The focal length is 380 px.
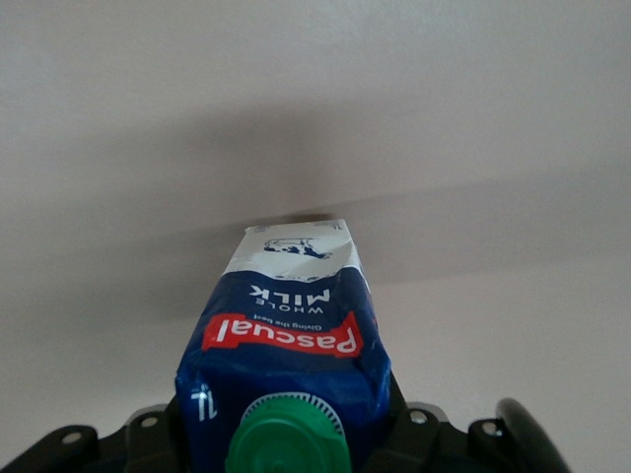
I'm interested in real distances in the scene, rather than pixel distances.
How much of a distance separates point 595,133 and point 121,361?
0.464 metres

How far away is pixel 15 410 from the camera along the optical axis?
16.23 inches

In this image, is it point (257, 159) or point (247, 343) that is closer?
point (247, 343)

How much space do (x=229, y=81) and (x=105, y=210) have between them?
0.149m

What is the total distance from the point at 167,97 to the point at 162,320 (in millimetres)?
203

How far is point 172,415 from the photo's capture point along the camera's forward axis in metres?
0.116

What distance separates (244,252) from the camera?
0.670 ft

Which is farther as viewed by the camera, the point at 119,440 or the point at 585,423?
the point at 585,423

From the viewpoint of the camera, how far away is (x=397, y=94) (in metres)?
0.272

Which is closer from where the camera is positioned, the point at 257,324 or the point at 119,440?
the point at 119,440

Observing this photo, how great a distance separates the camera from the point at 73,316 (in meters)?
0.359

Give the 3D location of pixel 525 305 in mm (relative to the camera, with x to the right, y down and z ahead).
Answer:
(192, 63, 349)

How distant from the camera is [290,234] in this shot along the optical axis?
237 millimetres

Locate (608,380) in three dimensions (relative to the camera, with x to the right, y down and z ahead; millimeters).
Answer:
(298, 147, 387)

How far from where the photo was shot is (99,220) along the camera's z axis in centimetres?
31.6

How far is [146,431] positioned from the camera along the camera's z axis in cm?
10.7

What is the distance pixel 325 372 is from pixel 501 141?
0.807 feet

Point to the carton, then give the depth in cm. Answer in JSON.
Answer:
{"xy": [286, 355], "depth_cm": 12.1}
